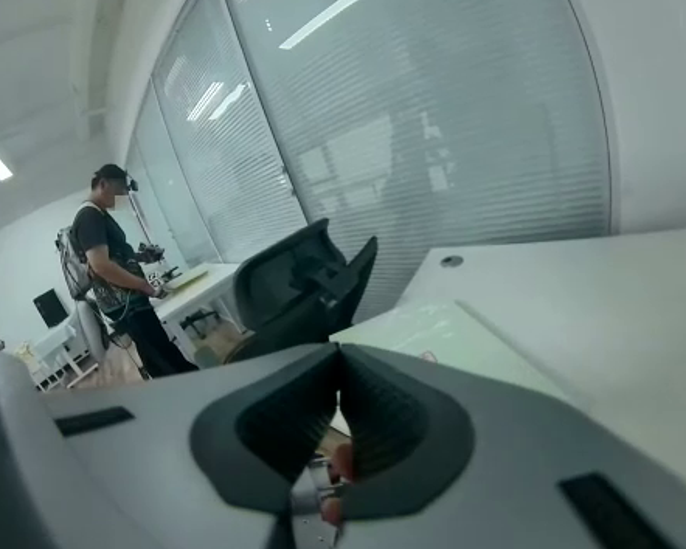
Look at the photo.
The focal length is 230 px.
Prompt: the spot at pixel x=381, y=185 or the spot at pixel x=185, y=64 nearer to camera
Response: spot at pixel x=381, y=185

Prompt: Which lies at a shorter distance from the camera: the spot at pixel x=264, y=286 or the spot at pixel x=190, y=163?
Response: spot at pixel x=264, y=286

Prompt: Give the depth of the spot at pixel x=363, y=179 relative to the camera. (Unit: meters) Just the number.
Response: 0.762

